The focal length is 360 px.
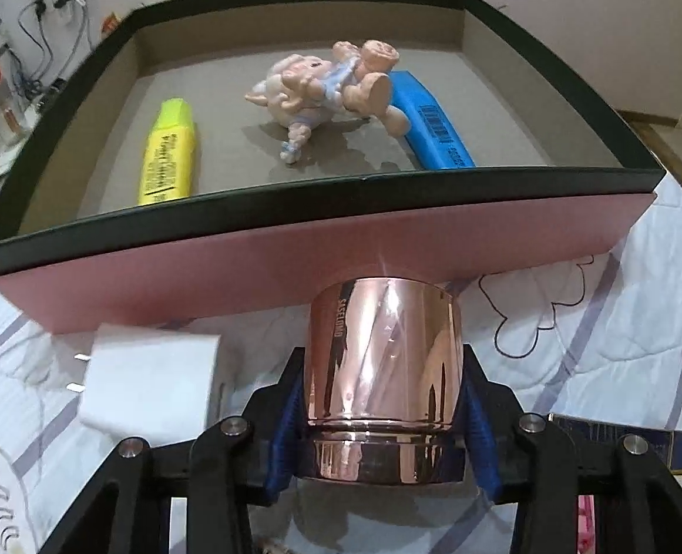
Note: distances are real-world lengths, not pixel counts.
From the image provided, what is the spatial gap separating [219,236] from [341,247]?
0.04 metres

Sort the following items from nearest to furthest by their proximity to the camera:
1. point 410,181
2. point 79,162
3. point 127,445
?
1. point 127,445
2. point 410,181
3. point 79,162

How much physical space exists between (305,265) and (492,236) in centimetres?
6.7

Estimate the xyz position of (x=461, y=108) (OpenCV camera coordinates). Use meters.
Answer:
(0.076, -0.110, 0.207)

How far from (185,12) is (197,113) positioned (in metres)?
0.11

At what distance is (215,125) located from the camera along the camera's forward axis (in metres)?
0.19

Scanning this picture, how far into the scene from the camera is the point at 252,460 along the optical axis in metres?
0.07

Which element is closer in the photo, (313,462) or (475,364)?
(313,462)

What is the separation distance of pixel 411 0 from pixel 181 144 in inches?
8.64

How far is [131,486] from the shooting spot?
5.6 centimetres

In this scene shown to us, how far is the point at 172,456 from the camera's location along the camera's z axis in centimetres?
7.2

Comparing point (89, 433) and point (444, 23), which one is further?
point (444, 23)

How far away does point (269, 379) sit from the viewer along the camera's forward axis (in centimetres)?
12.2

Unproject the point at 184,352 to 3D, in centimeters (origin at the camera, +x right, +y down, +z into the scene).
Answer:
(-5.0, 2.4, 10.5)

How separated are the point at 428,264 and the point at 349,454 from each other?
7.6cm

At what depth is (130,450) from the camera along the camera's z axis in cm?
6.7

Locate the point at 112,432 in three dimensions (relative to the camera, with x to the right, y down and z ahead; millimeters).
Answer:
(-74, 49, 91)

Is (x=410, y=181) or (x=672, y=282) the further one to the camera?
(x=672, y=282)

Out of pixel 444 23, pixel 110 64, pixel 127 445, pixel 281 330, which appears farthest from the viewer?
pixel 444 23

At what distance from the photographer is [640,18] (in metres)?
0.94

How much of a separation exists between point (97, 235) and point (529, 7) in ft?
5.01

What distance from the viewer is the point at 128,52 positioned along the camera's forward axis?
198 mm

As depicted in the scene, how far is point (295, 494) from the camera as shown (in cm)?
10.2
